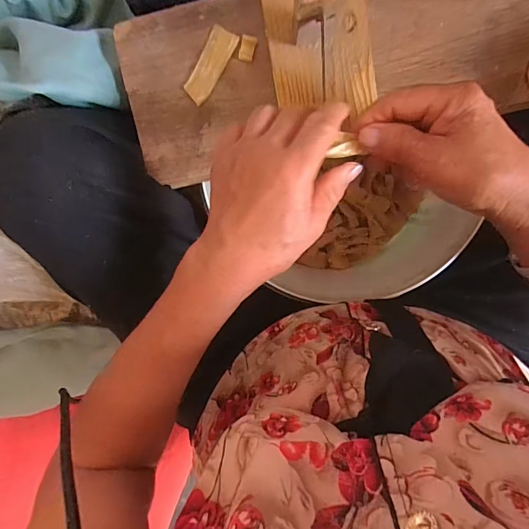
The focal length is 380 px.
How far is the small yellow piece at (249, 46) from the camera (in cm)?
36.2
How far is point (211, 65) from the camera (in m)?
0.37
